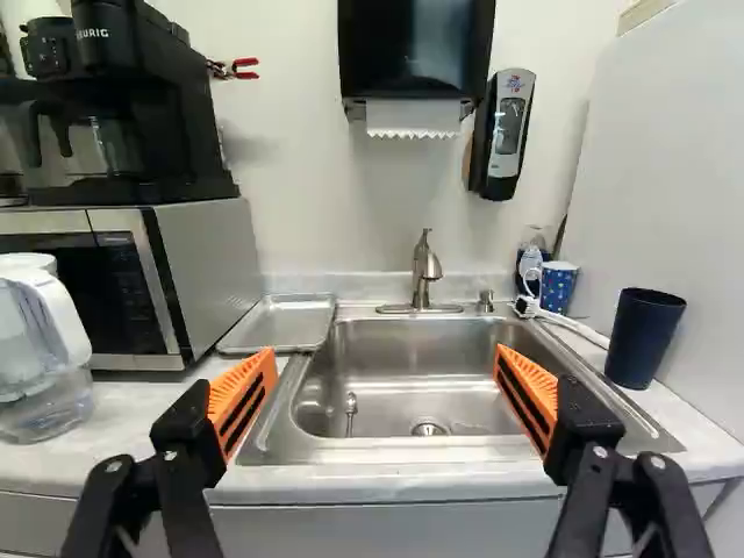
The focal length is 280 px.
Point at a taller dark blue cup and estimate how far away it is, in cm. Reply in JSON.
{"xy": [642, 337], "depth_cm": 45.9}
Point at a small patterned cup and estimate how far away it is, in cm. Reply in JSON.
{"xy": [557, 292], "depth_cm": 74.5}
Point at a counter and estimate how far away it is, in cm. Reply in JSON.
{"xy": [129, 420], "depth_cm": 44.0}
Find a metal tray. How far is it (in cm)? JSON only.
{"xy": [280, 322], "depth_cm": 76.3}
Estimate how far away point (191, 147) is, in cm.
54.7
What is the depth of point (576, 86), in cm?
72.0
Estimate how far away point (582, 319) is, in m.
0.720
